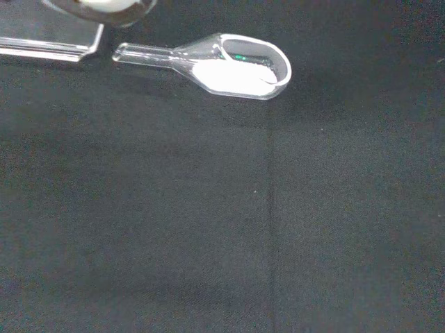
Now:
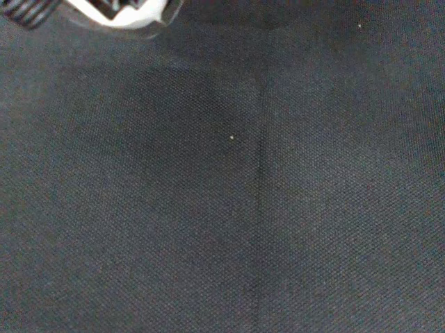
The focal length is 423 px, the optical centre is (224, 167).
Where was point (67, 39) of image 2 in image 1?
[158, 132]
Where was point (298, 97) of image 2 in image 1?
[291, 167]
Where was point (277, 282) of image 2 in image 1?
[283, 267]
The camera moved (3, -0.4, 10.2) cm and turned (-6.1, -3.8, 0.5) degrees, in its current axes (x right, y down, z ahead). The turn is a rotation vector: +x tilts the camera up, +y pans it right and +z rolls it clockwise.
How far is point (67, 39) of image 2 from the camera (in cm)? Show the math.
In image 1: (158, 132)
Lens distortion: small
Without the rotation = (158, 132) rotated by (6.1, 3.8, -0.5) degrees = (185, 87)
Parallax in x = 185 - 67 = 118 px
Pixels from centre = 185 - 224 = -39 px
Depth = (focal length * move right - pixels from centre * move ahead) / parallax = (423 * 3 - (-39) * 10.2) / 118 = (1269 - (-397.8)) / 118 = 1666.8 / 118 = 14.1 cm
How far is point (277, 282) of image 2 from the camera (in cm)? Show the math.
In image 1: (283, 267)
Lens distortion: small
Without the rotation = (283, 267) rotated by (6.1, 3.8, -0.5) degrees = (311, 221)
Parallax in y = 221 - 282 = -61 px
Pixels from centre = 221 - 167 = 54 px
Depth = (focal length * move down - pixels from centre * move ahead) / parallax = (423 * (-0.4) - 54 * 10.2) / (-61) = (-169.2 - 550.8) / (-61) = -720 / (-61) = 11.8 cm
